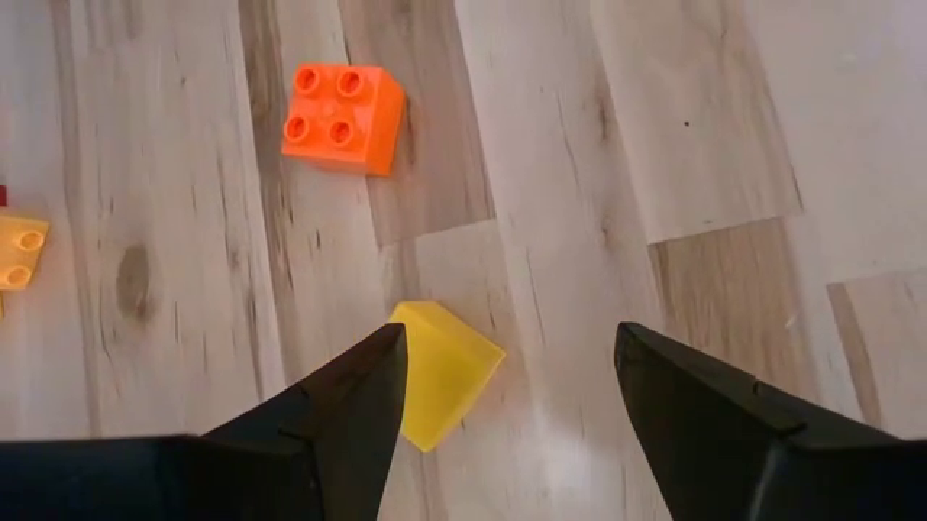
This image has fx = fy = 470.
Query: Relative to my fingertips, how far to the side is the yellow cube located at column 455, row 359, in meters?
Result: 0.015 left
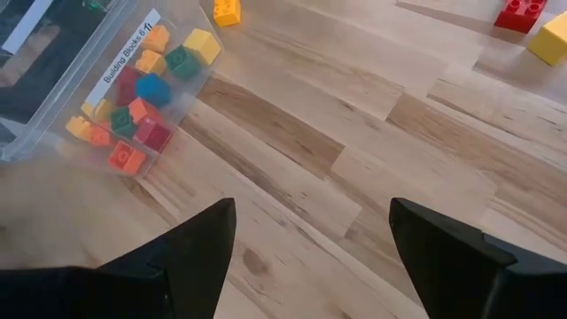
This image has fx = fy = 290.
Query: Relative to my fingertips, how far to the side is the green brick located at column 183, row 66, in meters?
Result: 0.138 left
